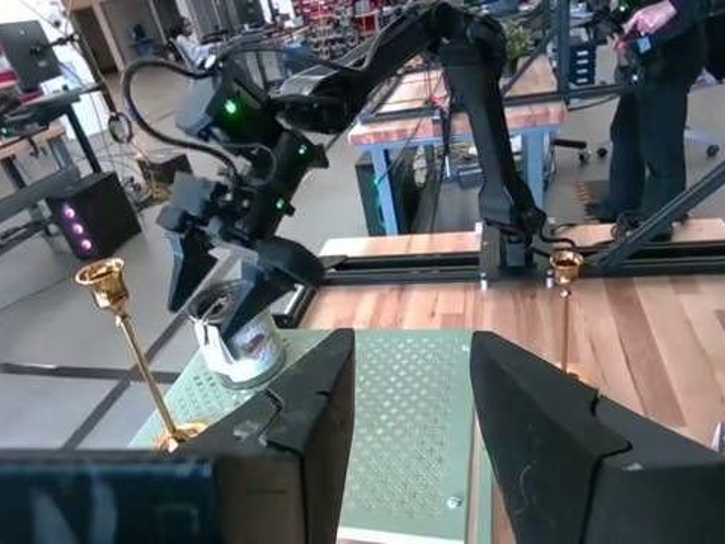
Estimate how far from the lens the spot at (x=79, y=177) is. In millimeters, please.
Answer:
Maybe 3434 mm.
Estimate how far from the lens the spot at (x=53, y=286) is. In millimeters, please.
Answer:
Maybe 3098 mm.
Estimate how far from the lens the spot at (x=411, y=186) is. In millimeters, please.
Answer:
Maybe 2452 mm.
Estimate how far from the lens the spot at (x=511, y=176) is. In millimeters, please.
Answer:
Maybe 735 mm.
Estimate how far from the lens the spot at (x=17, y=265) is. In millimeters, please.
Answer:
Maybe 3416 mm.
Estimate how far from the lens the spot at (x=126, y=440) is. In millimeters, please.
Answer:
Maybe 1841 mm.
